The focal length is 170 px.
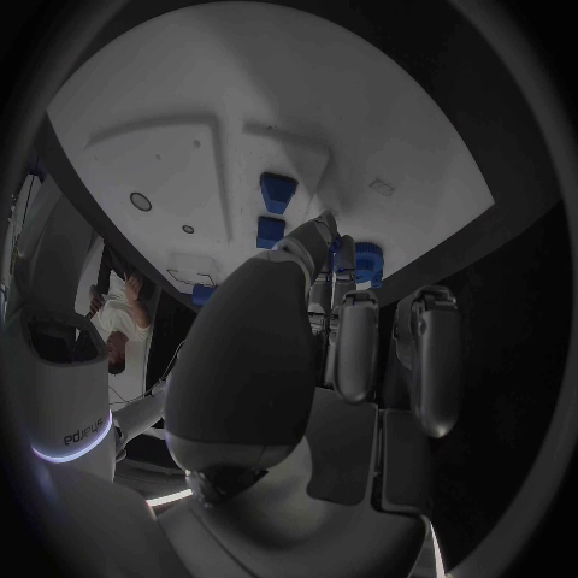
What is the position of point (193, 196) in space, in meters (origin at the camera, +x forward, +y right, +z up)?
(0.108, -0.077, 0.058)

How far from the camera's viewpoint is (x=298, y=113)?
0.07 meters

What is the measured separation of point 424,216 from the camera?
119mm

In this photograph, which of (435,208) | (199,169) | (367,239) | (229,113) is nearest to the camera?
(229,113)

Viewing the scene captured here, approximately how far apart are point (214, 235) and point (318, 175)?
113mm

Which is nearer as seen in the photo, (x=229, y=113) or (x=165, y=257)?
(x=229, y=113)

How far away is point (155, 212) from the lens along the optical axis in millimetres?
118

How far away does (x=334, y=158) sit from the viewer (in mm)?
92

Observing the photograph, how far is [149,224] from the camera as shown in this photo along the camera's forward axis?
131 mm

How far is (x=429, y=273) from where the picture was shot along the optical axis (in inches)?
8.41

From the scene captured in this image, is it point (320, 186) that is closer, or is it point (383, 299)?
point (320, 186)

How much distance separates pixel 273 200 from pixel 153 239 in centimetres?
17.1

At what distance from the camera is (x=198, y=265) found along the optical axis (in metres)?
0.21

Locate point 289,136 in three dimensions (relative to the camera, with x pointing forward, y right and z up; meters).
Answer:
(0.079, -0.001, 0.070)

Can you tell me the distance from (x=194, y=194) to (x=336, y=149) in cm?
10.5

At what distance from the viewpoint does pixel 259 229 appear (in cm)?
12.8

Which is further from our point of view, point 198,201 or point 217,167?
point 198,201

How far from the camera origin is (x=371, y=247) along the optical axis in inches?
6.42

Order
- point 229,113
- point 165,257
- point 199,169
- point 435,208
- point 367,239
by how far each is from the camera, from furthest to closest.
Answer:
point 165,257, point 367,239, point 435,208, point 199,169, point 229,113

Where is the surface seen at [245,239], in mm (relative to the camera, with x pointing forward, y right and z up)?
(156, -46, 40)

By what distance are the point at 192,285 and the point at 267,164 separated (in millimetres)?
312

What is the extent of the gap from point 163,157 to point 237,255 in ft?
0.44

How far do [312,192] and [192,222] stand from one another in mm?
112
